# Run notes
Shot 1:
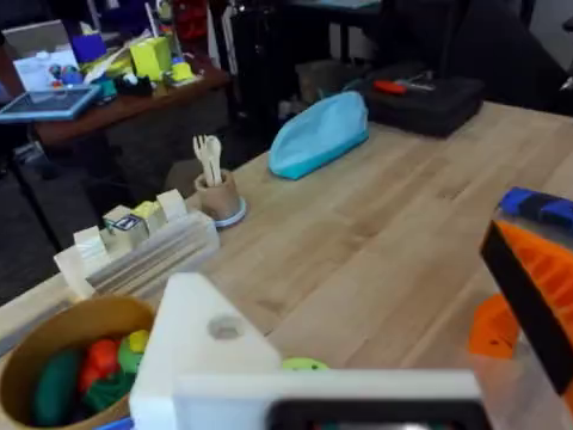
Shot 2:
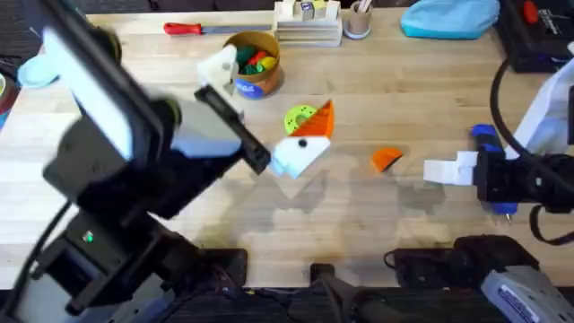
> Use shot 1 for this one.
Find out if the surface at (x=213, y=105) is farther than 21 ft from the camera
no
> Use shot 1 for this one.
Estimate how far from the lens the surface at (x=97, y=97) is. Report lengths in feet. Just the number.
4.9
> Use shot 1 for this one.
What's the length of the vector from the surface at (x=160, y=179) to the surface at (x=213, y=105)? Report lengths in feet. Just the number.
3.5
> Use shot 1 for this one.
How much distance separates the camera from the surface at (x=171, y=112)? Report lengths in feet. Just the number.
11.0
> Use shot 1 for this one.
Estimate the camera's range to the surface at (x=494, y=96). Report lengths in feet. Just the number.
5.6
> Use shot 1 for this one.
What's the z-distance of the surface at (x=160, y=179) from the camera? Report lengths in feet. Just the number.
8.3
